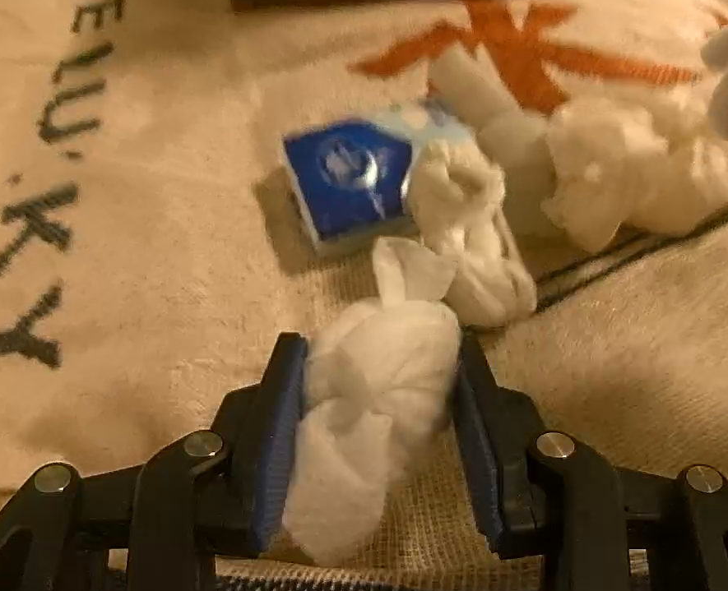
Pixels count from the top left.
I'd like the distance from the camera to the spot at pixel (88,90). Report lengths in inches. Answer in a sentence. Measured from the camera, the spot at pixel (88,90) is 9.1in away.
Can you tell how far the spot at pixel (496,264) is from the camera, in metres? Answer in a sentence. Along the camera's viewing axis, the spot at pixel (496,264) is 0.141m out.
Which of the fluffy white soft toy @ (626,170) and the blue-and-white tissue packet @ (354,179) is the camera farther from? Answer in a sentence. From the camera's viewpoint, the farther of the fluffy white soft toy @ (626,170) and the blue-and-white tissue packet @ (354,179) is the blue-and-white tissue packet.
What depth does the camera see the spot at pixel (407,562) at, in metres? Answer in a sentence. Looking through the camera, the spot at pixel (407,562) is about 0.122m away.
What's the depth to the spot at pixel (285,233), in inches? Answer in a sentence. From the viewpoint of this photo, the spot at pixel (285,233) is 7.4in away.
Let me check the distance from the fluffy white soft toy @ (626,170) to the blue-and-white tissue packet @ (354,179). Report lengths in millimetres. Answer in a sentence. The distance of the fluffy white soft toy @ (626,170) from the blue-and-white tissue packet @ (354,179) is about 93mm.
